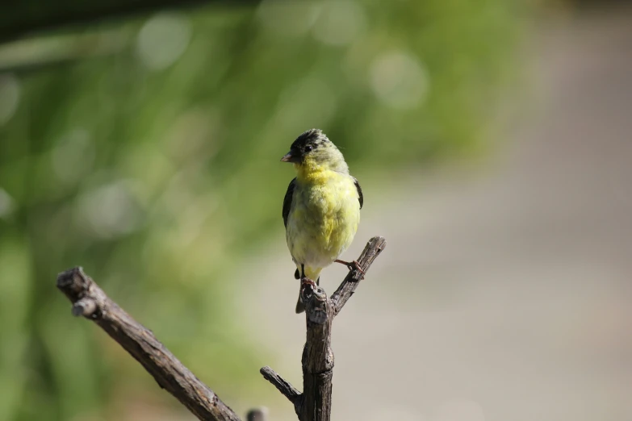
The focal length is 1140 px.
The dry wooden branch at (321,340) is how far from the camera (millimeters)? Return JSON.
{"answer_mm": 552}

